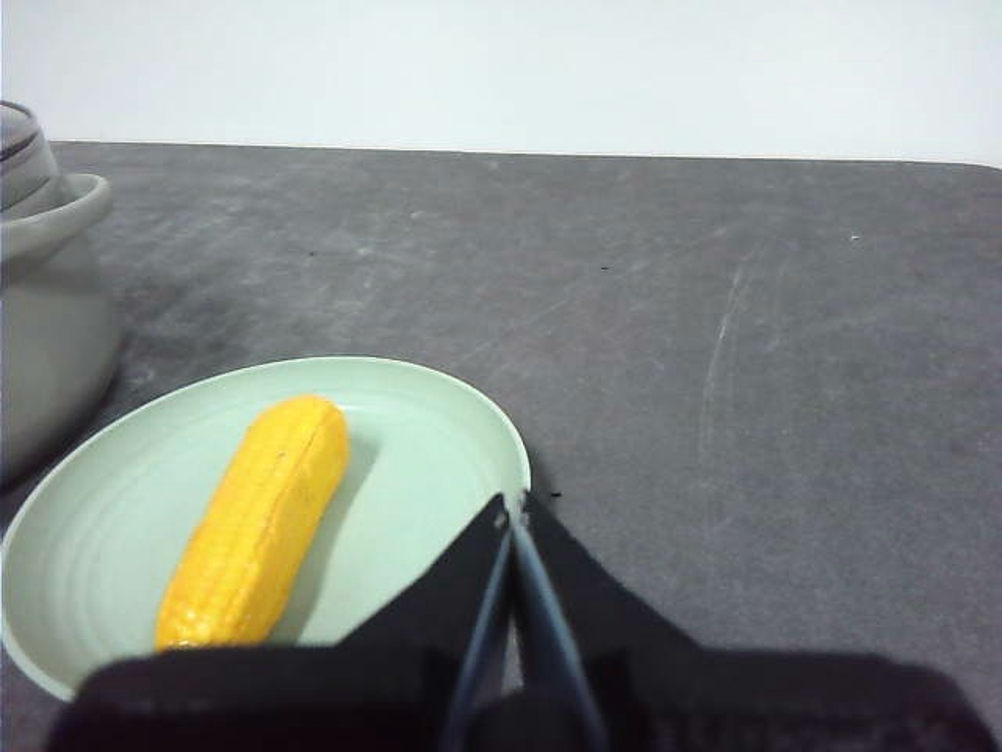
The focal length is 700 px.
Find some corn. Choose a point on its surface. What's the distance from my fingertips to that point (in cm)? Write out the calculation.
Where the fingertips would meet: pixel (513, 510), depth ≈ 13.4 cm
Corn: pixel (230, 586), depth ≈ 22.9 cm
Ahead = object depth − fingertip depth = 22.9 − 13.4 = 9.5 cm
Right of the fingertips ≈ -9.1 cm
Down from the fingertips ≈ 4.3 cm
Straight-line distance = √(ahead² + right² + down²) = √(9.5² + (-9.1)² + 4.3²) = 13.8 cm
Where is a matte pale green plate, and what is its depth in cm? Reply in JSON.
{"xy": [96, 541], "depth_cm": 28.6}
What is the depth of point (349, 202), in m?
0.644
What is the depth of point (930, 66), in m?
0.657
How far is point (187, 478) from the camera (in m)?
0.319
